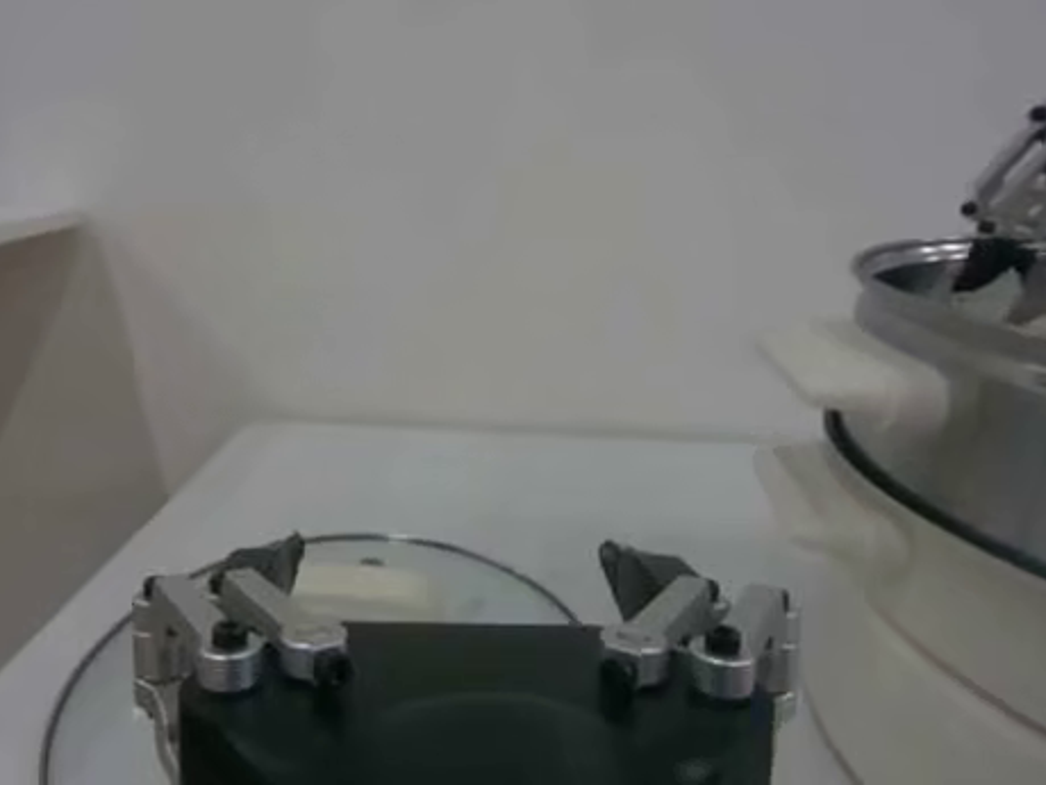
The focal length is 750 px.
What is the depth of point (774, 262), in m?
0.616
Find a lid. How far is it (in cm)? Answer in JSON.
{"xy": [101, 740], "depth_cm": 35.6}
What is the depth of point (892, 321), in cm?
27.3
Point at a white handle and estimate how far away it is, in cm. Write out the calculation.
Position in the image: (844, 369)
Endpoints: (771, 333), (942, 418)
Size in the image = sqrt((942 - 771)^2 + (418 - 333)^2) = 191 px
True size: about 7.2 cm
Distance = focal length * true size / size in the image = 750 * 7.2 / 191 = 28.3 cm
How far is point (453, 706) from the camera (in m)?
0.140
